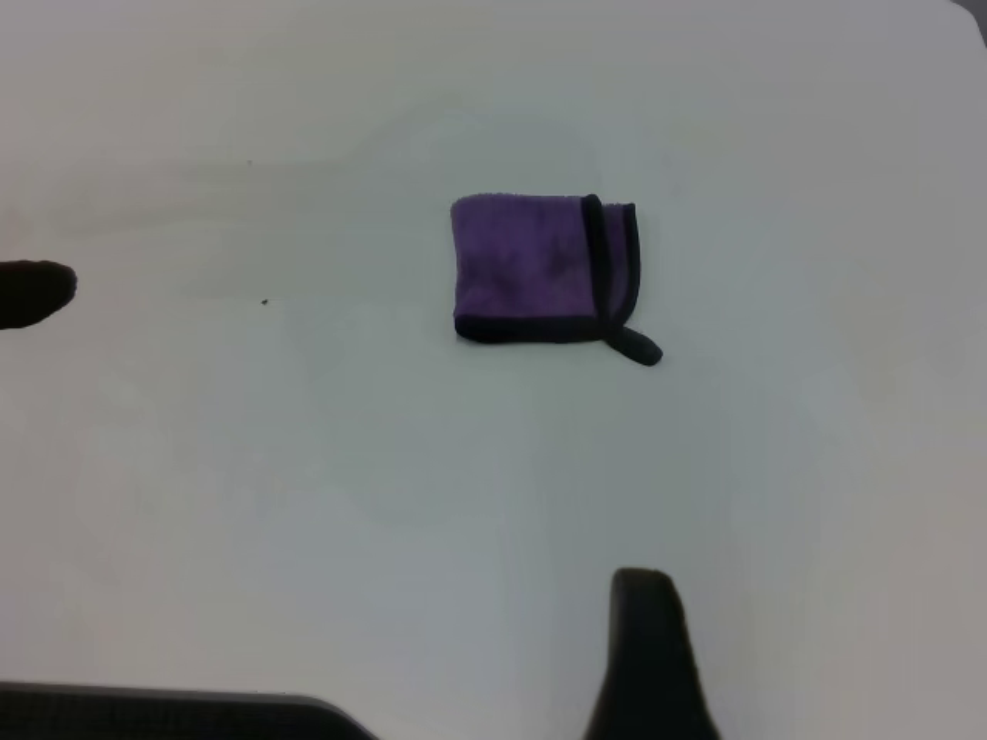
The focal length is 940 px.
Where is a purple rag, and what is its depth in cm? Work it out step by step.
Position in the image: (549, 262)
Opposite edges: (459, 277), (639, 280)
Apparent span = sqrt((639 - 459)^2 + (280 - 277)^2) = 180 px
True span: about 11.4 cm
Distance from the camera = focal length * true span / apparent span = 940 * 11.4 / 180 = 59.5 cm
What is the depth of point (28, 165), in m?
0.663
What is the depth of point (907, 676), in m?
0.464
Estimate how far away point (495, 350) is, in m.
0.573
